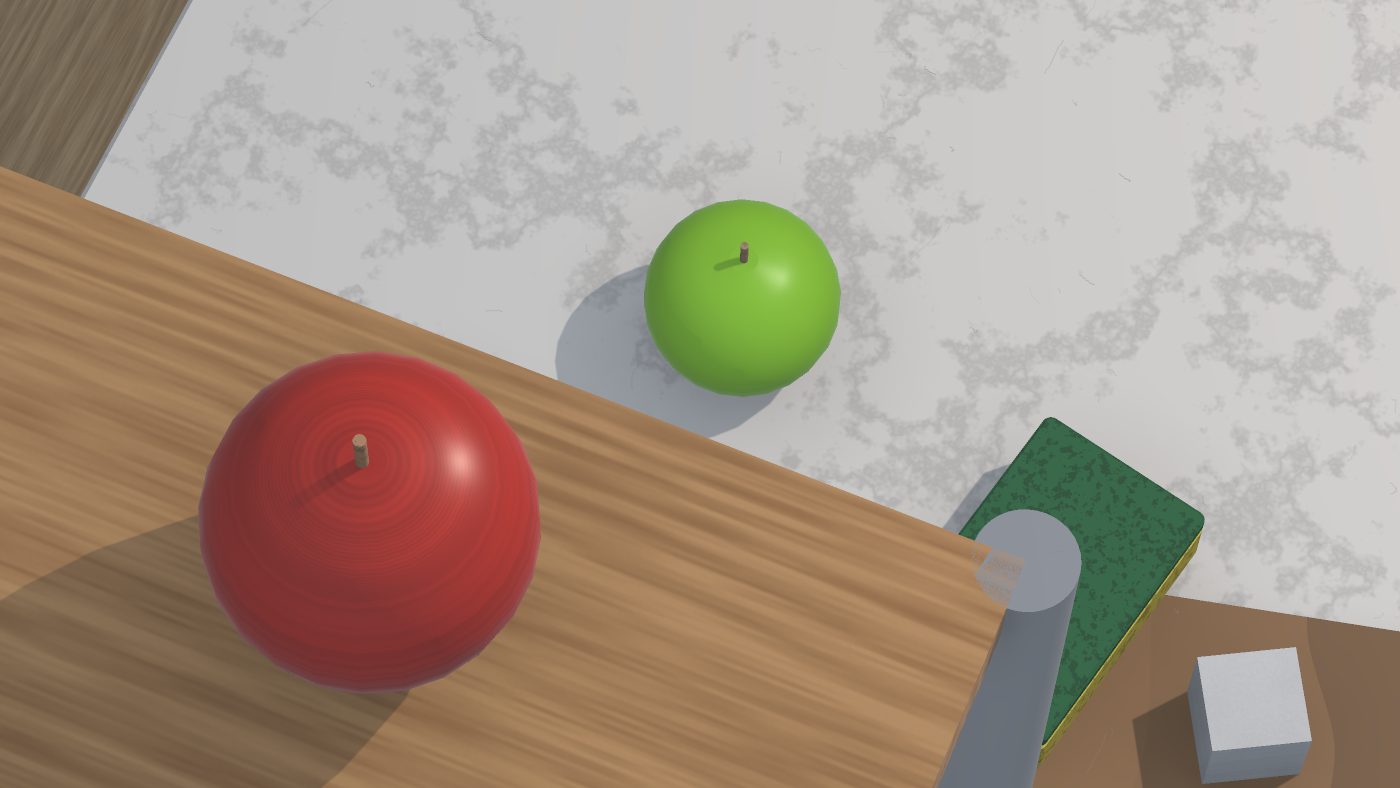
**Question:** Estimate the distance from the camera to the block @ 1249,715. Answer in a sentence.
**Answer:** The block @ 1249,715 sits about 150 centimeters away.

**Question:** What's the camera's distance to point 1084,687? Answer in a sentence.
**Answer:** It's about 151 centimeters away.

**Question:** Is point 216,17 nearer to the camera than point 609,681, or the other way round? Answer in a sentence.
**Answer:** Point 609,681 is in front.

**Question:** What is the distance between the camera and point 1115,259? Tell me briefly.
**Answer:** Looks like 160 centimeters.

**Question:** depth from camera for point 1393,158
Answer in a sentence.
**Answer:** The camera is 162 centimeters from point 1393,158.

